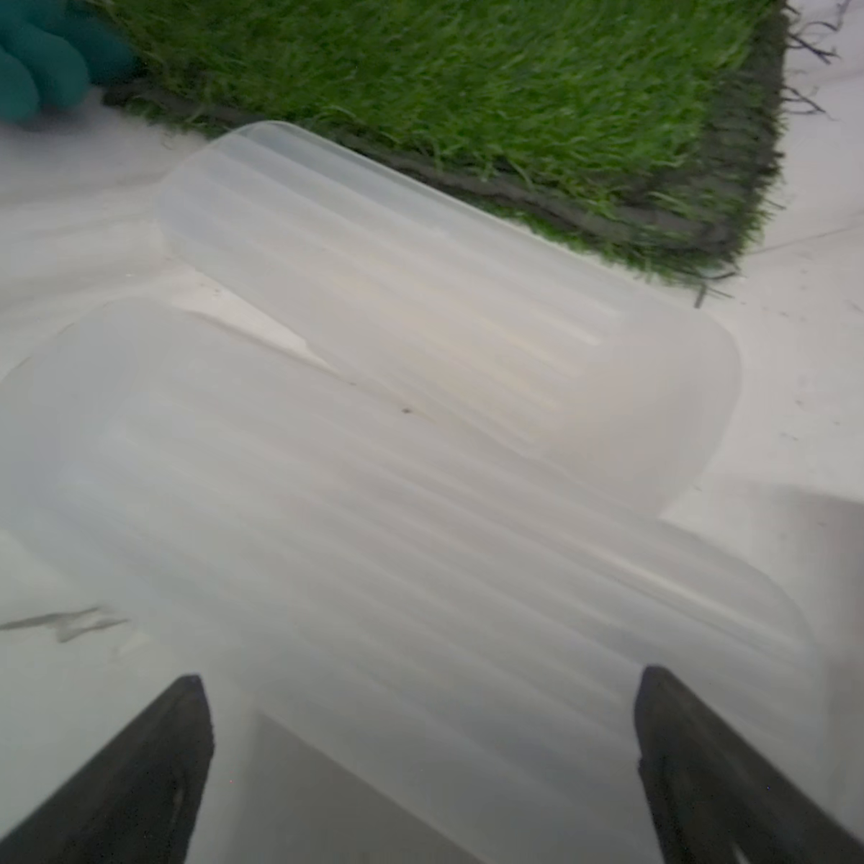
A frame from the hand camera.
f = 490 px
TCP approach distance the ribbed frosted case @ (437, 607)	0.03 m
